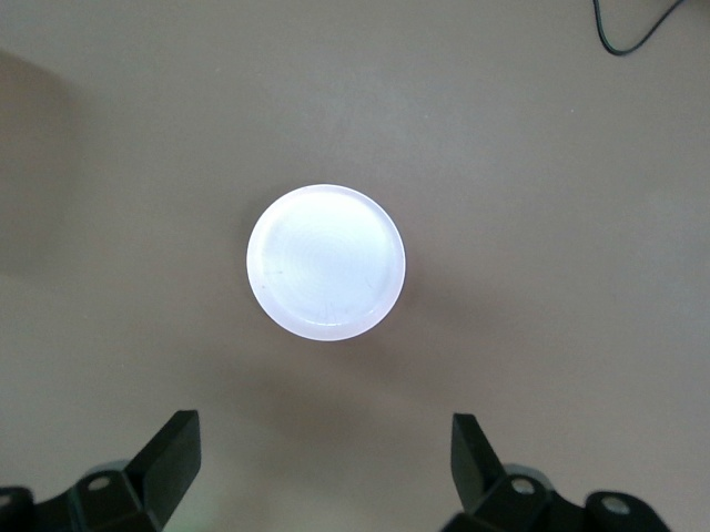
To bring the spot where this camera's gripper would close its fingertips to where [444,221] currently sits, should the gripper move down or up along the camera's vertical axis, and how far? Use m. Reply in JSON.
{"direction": "up", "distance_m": 0.114}

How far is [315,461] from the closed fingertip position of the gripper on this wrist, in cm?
45.3

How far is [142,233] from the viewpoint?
0.523m

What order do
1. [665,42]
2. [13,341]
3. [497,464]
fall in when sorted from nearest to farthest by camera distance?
[497,464] → [665,42] → [13,341]

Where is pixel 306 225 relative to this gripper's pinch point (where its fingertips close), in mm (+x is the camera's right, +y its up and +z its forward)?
(-49, 109, 341)

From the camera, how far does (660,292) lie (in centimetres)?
50.2

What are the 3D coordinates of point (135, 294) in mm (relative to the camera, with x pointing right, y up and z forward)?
(-279, -33, 538)

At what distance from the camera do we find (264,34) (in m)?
0.471

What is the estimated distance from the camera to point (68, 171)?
20.17 inches

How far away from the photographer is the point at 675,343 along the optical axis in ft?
1.681

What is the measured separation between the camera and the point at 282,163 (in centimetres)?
49.7

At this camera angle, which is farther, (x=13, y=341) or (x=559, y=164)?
(x=13, y=341)

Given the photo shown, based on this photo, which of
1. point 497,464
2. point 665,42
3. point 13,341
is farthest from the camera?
point 13,341

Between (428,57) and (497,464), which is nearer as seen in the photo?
(497,464)

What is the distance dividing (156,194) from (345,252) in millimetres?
237

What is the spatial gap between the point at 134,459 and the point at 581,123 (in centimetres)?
51.6

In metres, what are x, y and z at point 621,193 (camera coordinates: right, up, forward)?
(0.299, 0.084, 0.482)

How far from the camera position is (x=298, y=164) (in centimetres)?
49.6

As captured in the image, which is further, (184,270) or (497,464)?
(184,270)

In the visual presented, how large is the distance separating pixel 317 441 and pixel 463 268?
294 millimetres

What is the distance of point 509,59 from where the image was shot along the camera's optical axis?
0.462 m

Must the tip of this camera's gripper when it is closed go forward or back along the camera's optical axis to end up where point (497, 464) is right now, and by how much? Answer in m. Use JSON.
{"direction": "back", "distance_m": 0.048}

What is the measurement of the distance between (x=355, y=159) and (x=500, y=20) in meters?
0.213

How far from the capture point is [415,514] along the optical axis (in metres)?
0.576

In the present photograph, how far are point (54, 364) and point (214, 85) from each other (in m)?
0.418

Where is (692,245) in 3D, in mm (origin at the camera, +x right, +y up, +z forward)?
(385, 26, 489)

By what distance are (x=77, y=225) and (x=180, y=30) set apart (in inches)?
10.40
